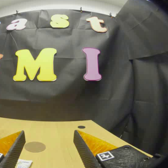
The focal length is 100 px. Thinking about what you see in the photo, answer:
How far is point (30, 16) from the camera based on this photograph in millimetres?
720

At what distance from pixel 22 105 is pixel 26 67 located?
13.13 inches

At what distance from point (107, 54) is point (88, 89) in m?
0.374

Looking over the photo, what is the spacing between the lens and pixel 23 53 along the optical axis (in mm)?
655

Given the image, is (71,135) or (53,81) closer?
(71,135)

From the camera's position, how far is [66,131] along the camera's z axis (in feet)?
1.647

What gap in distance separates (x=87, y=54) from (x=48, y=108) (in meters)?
0.548

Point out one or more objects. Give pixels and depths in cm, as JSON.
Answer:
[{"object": "desk", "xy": [81, 127], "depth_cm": 58.3}]

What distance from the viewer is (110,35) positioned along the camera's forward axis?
2.663 feet

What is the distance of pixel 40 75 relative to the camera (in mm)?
660

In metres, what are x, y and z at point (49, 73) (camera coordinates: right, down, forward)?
(-0.249, -0.089, 0.675)

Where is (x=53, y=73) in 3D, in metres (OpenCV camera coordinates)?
(-0.220, -0.091, 0.681)

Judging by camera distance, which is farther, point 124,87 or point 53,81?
point 124,87

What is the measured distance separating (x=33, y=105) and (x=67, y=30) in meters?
0.790

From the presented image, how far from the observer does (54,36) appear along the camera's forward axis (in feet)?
2.443

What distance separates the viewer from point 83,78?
71.5 cm

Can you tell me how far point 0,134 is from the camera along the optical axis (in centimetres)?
29.5

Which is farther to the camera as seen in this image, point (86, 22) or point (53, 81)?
point (86, 22)
